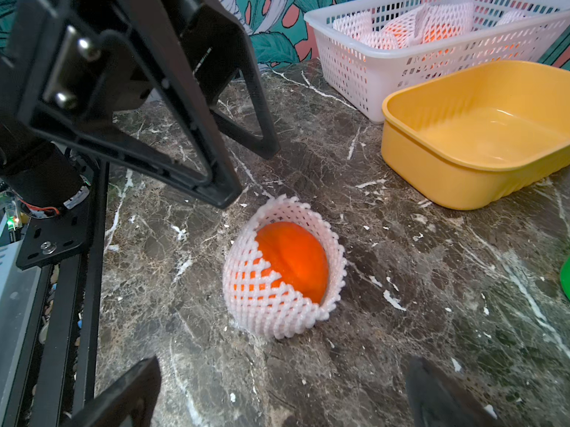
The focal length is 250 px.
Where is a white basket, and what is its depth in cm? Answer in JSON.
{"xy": [364, 71], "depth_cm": 34.2}
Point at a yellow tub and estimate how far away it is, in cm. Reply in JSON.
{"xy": [490, 127], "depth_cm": 35.6}
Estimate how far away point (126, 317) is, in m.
0.229
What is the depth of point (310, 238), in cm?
18.4
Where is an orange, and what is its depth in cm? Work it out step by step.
Location: (290, 247)
Opposite edges: (259, 246), (328, 271)
Size in pixels = sqrt((328 - 259)**2 + (271 - 246)**2) = 73 px
Physical size ~ 5.2 cm
Distance = focal length * physical size / size in pixels = 250 * 5.2 / 73 = 17.8 cm
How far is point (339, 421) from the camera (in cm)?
16.8
